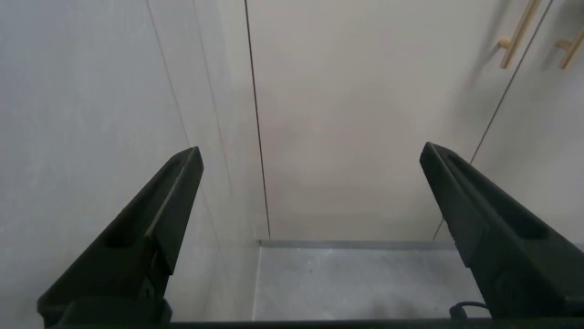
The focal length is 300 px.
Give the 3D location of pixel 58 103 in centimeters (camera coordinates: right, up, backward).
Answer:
(-9.3, 2.5, -11.9)

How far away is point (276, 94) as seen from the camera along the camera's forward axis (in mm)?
450

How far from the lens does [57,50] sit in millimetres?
117

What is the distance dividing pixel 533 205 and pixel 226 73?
0.69 m

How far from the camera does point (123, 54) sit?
161mm

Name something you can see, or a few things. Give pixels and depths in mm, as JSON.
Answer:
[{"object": "grey tiled floor", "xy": [347, 283], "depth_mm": 739}]

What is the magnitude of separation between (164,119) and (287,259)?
0.64 m

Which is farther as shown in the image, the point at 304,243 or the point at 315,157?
the point at 304,243

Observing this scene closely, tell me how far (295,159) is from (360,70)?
189 millimetres

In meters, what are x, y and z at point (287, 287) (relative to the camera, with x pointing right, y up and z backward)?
(-0.006, -0.300, -0.735)

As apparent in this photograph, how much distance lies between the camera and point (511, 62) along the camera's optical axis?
0.43 m

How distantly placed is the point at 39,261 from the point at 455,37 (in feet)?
1.58

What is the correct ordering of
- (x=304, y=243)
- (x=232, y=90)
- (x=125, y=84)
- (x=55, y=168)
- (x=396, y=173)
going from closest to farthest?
(x=55, y=168) < (x=125, y=84) < (x=232, y=90) < (x=396, y=173) < (x=304, y=243)

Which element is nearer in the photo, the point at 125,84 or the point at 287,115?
the point at 125,84

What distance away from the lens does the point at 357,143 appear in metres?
0.52

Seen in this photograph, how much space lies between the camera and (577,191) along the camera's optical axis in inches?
23.74

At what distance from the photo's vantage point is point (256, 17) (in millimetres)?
378

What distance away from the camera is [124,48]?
0.16 metres
